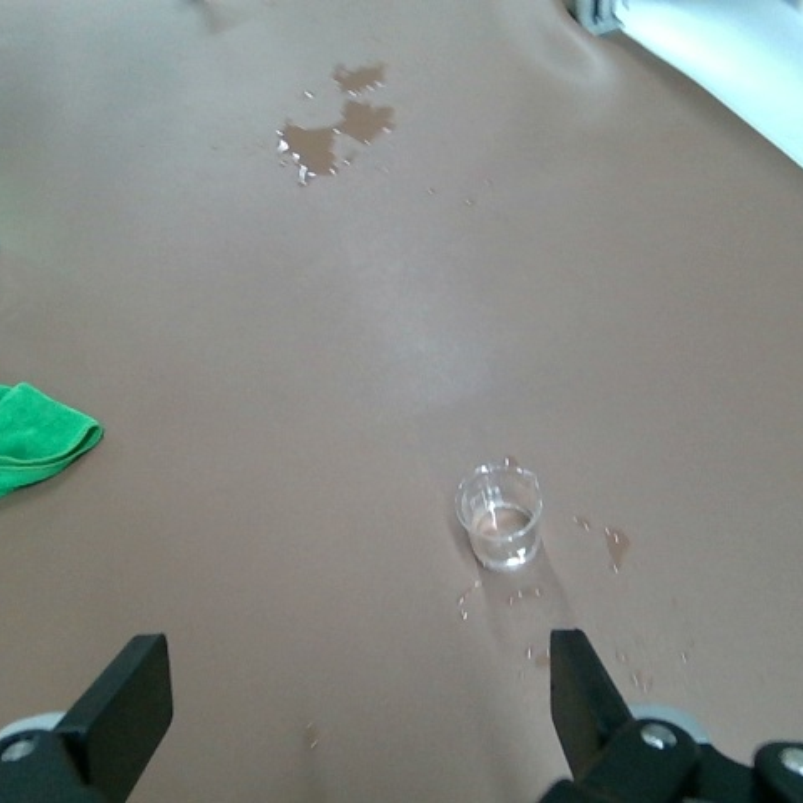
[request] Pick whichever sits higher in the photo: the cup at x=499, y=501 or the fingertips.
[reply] the cup at x=499, y=501
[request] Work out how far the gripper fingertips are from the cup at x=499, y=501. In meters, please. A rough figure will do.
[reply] 0.28 m
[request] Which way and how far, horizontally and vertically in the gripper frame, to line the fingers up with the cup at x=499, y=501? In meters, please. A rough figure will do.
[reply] right 0.08 m / down 0.04 m
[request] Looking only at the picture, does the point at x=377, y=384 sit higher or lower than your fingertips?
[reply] higher
